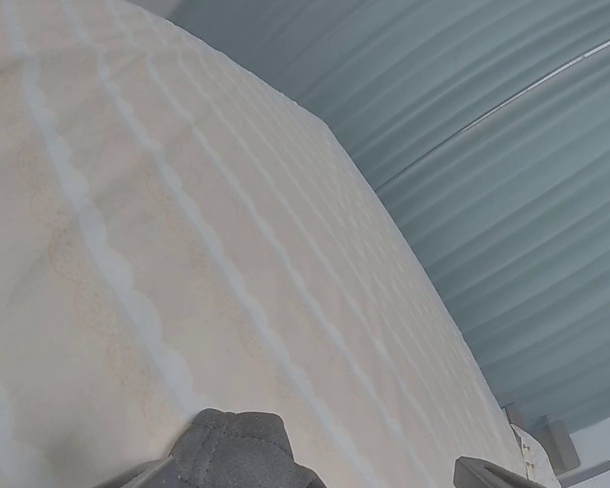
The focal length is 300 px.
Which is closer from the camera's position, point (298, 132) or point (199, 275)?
point (199, 275)

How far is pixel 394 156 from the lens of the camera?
1.285 metres

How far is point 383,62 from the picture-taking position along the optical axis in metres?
1.243

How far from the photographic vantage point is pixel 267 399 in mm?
154

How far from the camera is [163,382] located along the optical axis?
11.8cm

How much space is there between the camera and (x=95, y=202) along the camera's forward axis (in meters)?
0.147

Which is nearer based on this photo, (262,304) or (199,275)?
(199,275)

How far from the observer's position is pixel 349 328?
11.17 inches

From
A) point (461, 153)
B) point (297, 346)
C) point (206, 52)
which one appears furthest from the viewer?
point (461, 153)

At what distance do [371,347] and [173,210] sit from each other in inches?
8.90

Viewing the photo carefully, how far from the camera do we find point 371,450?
19.0cm

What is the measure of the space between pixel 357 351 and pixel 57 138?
0.282m

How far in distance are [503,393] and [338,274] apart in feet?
4.897

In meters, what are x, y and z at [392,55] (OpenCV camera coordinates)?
(0.362, -0.832, 1.227)

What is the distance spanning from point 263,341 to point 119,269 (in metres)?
0.095

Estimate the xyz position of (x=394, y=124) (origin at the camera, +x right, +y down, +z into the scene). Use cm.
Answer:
(37.5, -52.0, 126.7)

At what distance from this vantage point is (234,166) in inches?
11.88

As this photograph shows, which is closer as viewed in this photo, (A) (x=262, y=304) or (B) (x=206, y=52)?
(A) (x=262, y=304)

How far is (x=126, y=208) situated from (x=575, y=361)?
1.769 meters

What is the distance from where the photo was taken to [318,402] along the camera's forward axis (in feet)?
0.598

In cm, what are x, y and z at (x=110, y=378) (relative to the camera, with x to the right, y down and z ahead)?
(-7.9, 5.0, 10.1)

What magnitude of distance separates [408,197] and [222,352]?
4.135ft

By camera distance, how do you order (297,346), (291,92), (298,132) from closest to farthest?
(297,346), (298,132), (291,92)
